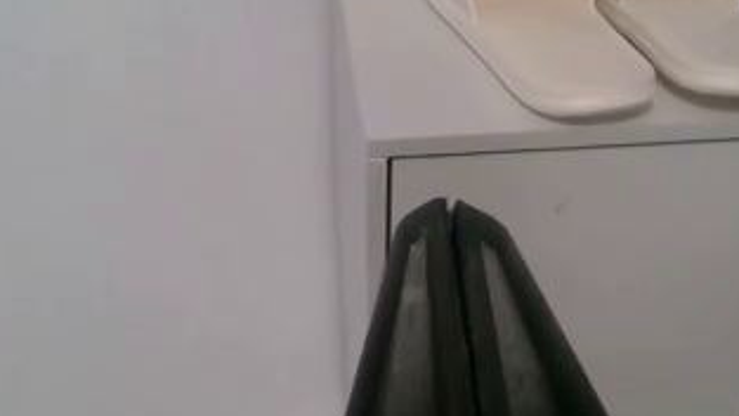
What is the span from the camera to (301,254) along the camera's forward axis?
0.585 m

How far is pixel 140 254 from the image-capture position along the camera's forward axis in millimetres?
570

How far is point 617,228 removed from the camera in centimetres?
30.2

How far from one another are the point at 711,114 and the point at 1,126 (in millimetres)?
425

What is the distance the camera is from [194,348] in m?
0.632

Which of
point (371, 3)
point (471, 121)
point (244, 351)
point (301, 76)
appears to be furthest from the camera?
point (244, 351)

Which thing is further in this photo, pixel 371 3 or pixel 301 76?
pixel 301 76

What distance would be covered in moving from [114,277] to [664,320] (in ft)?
1.325

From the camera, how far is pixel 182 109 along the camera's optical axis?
51.0 cm

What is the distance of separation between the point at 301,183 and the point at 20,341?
0.265 meters

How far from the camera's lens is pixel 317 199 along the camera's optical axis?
55.9 centimetres

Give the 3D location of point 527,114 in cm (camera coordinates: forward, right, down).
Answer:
(27.6, 5.7, -3.3)

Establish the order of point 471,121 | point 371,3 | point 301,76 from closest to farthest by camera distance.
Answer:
point 471,121, point 371,3, point 301,76

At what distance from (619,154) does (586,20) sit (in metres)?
0.059

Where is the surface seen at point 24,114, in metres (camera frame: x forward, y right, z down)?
(0.500, -0.221, -0.059)

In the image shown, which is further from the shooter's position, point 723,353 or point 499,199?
point 723,353

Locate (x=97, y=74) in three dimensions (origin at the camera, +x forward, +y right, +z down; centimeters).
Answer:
(49.1, -17.0, -8.3)

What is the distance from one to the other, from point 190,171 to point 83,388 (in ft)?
0.787

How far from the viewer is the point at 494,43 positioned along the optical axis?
29.3 centimetres

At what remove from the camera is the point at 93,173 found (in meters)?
0.528

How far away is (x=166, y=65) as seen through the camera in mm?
492

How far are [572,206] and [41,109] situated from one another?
359 mm

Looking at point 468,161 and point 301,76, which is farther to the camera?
point 301,76
